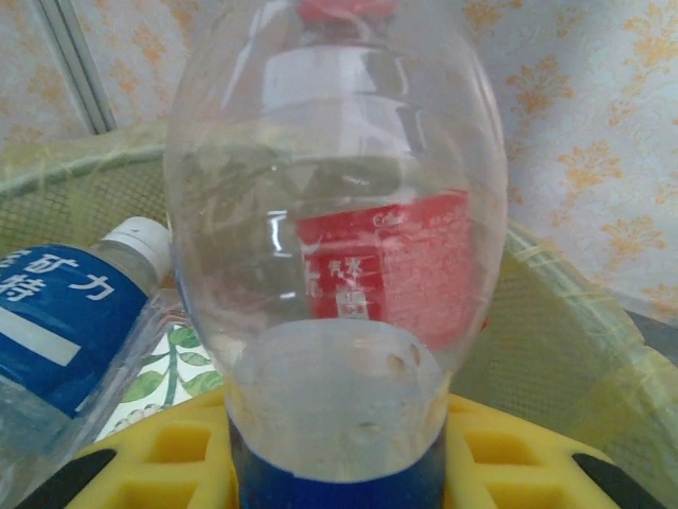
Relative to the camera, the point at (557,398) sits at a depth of 0.163 m.
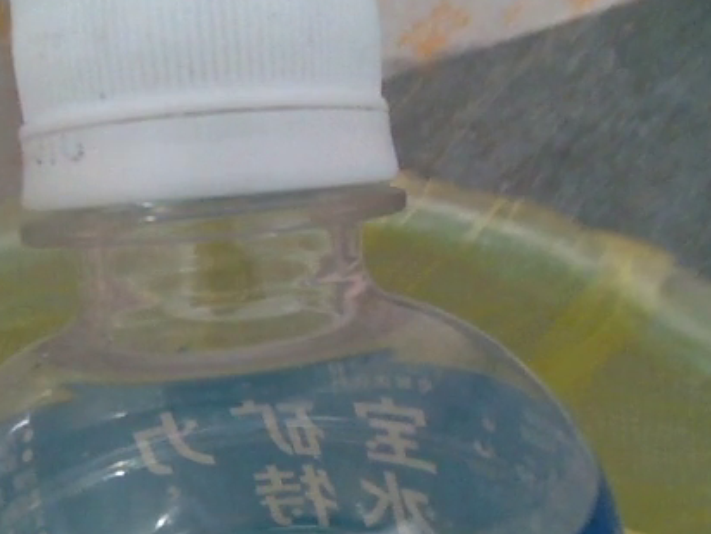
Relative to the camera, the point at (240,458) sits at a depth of 0.067 m.
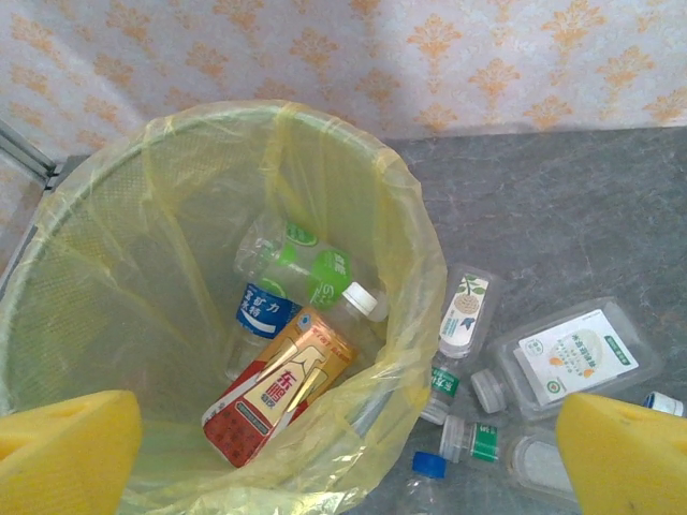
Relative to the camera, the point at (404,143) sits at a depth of 0.614 m.
